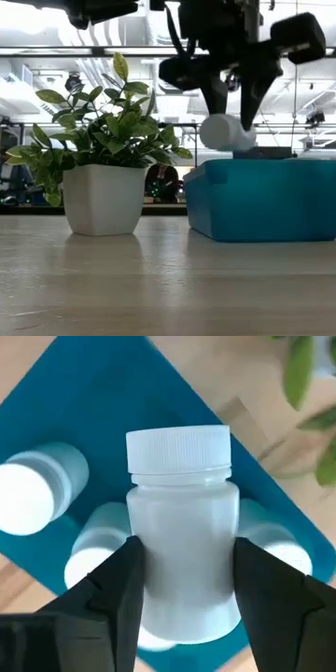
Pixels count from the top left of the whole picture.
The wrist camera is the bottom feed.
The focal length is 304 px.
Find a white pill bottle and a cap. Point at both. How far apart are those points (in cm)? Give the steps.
White pill bottle: at (179, 531), depth ≈ 9.2 cm
Cap: at (178, 446), depth ≈ 8.9 cm
Offset across the image ≈ 2.5 cm
Depth offset = 9.2 - 8.9 = 0.3 cm
Straight-line distance = √(offset across the image² + depth offset²) = √(2.5² + 0.3²) = 2.5 cm
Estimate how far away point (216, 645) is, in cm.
19.3
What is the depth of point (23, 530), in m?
0.145
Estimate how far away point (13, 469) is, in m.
0.134
